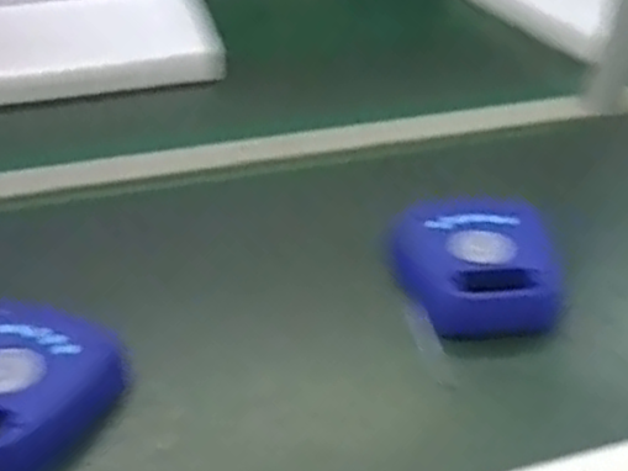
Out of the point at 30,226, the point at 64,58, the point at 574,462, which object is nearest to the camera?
the point at 574,462

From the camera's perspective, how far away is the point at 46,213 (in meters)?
1.066

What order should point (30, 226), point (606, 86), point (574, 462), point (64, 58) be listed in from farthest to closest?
point (64, 58) → point (606, 86) → point (30, 226) → point (574, 462)

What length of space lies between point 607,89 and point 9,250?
2.471 feet

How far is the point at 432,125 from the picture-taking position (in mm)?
1156

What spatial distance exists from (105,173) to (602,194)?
2.122 feet

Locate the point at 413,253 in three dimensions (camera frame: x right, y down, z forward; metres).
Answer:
(0.103, 0.019, 0.959)

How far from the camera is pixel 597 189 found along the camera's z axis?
1239 millimetres

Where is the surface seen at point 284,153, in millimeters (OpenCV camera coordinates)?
(-35, -99, 1131)

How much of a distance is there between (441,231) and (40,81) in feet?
1.882

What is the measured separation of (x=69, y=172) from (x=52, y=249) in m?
0.113

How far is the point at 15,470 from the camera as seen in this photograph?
2.462 feet

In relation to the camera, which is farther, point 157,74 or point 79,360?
point 157,74

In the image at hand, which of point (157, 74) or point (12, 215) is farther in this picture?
point (157, 74)

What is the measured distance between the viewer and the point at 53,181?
1.087m

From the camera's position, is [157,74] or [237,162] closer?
[237,162]

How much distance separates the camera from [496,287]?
0.861 meters

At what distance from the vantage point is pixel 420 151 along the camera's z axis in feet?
3.655

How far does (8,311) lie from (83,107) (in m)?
0.437

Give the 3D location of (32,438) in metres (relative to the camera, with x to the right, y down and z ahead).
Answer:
(-0.226, 0.163, 0.756)

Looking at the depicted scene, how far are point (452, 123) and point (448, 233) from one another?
25.2 centimetres

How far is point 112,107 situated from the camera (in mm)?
1219

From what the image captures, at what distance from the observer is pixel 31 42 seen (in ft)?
4.421
